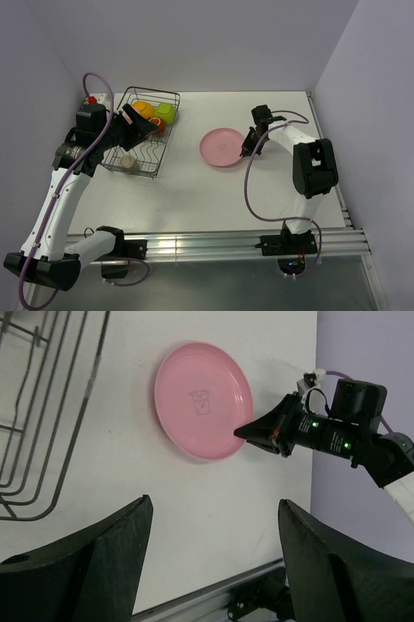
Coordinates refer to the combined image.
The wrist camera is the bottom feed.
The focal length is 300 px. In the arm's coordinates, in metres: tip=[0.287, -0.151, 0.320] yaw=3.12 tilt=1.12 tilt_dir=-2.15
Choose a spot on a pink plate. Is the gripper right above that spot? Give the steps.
Pink plate: pixel (202, 400)
Going straight down, the gripper lands at: (34, 479)
Gap right in the picture ≈ 0.261 m
Gap up in the picture ≈ 0.138 m
Picture right, in the arm's axes = (cos(yaw), sin(yaw)) = (cos(3.12), sin(3.12)) = (-1.000, 0.022)
Picture up, in the arm's axes = (-sin(yaw), cos(yaw)) = (-0.022, -1.000)
Move = gap right × picture right + gap up × picture up = 0.261 × (-1.000, 0.022) + 0.138 × (-0.022, -1.000) = (-0.264, -0.132) m
Target = tip + move = (0.287, -0.151) + (-0.264, -0.132) = (0.023, -0.283) m
Length of the move = √((-0.264)² + (-0.132)²) = 0.295 m
Lined up (within 0.02 m)? 0.295 ≥ 0.02, so no
